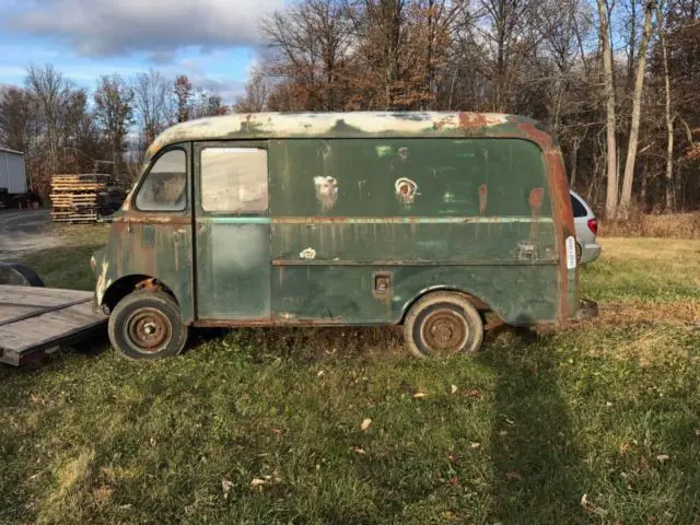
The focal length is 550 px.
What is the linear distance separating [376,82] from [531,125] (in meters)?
25.1

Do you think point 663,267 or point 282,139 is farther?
point 663,267

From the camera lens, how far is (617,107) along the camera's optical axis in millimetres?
25641

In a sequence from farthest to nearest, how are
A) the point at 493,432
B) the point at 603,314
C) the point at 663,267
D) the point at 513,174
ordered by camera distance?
the point at 663,267 > the point at 603,314 > the point at 513,174 > the point at 493,432

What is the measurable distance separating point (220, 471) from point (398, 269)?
8.49 ft

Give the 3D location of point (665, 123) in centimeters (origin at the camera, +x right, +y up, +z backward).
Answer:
(1655, 732, -2902)

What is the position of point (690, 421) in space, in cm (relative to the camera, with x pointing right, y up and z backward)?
(243, -113, -394)

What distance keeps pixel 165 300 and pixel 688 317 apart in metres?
6.37

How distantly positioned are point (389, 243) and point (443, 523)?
9.19 ft

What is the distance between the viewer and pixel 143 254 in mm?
5422

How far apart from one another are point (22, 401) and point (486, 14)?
27.9m

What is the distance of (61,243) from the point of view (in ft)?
57.4

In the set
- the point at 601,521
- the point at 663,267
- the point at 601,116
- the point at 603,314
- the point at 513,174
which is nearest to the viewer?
the point at 601,521

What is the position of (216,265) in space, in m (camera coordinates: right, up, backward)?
(-1.30, -0.03, -5.36)

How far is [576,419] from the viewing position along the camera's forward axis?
401 centimetres

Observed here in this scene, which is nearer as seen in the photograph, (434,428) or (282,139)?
(434,428)

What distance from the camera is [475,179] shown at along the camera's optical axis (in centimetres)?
520

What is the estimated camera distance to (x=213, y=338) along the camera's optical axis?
6.19 m

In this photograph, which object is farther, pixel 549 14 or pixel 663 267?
pixel 549 14

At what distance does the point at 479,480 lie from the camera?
10.8 ft

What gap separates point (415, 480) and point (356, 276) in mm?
2346

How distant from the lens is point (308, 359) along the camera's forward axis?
5.65 m

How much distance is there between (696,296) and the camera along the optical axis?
8.02 metres
